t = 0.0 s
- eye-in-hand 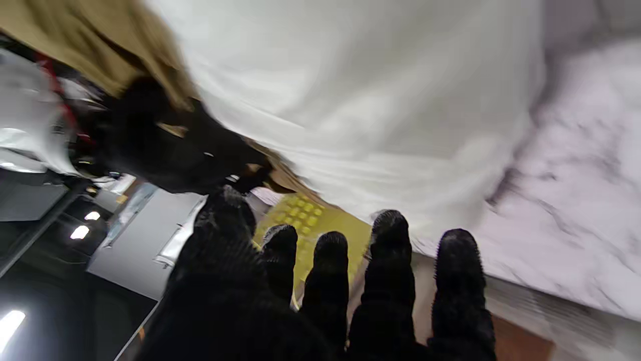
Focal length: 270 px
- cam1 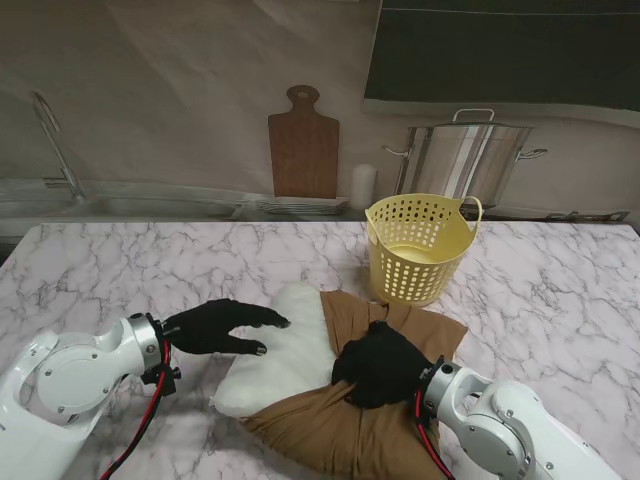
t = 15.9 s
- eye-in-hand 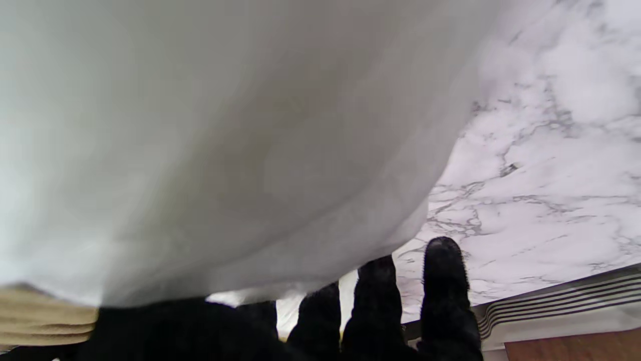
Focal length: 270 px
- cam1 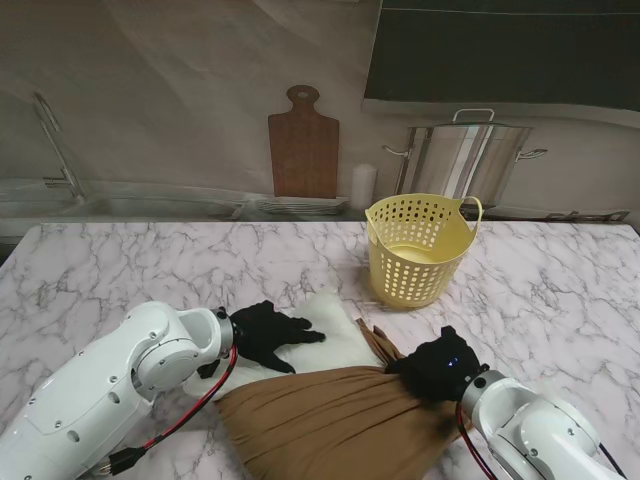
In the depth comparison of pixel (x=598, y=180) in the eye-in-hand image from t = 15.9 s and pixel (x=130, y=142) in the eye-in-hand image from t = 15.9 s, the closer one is pixel (x=130, y=142) in the eye-in-hand image from t = 15.9 s.
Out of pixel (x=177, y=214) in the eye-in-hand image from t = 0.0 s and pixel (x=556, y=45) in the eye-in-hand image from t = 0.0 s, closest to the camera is pixel (x=556, y=45) in the eye-in-hand image from t = 0.0 s.
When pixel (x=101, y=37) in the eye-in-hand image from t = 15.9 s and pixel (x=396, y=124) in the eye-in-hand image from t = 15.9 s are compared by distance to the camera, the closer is pixel (x=101, y=37) in the eye-in-hand image from t = 15.9 s.
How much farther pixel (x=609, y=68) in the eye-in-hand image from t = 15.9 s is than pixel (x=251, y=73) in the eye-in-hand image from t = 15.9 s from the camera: 3.7 cm.
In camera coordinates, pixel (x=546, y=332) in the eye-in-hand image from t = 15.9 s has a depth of 37.4 cm.
